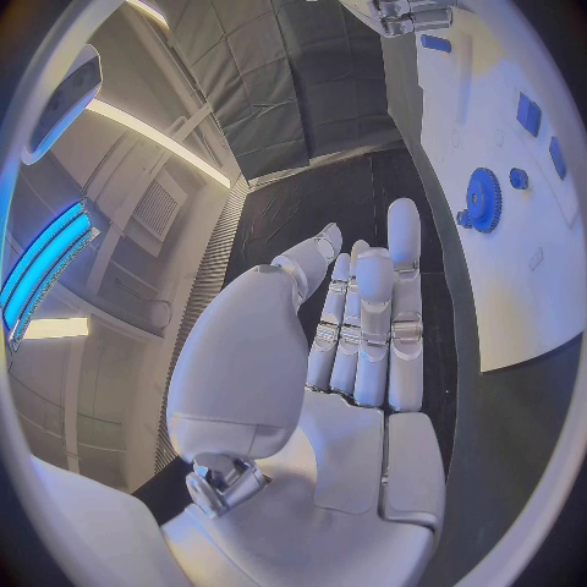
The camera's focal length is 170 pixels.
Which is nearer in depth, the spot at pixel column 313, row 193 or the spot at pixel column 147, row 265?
Of the spot at pixel column 313, row 193 and the spot at pixel column 147, row 265, nearest the camera position is the spot at pixel column 313, row 193.
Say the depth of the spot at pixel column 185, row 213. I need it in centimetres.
By my estimate, the spot at pixel column 185, row 213 is 181 cm from the camera.
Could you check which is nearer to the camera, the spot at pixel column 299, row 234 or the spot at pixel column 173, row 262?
For the spot at pixel column 299, row 234 versus the spot at pixel column 173, row 262, closer to the camera is the spot at pixel column 299, row 234.
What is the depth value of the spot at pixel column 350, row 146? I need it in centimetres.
Looking through the camera, the spot at pixel column 350, row 146 is about 99 cm away.
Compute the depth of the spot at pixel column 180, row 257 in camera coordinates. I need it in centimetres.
In camera coordinates, the spot at pixel column 180, row 257 has a depth of 163 cm.
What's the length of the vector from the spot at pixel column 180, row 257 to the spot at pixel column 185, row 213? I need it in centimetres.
The spot at pixel column 185, row 213 lies at a distance from the spot at pixel column 180, row 257 of about 56 cm.
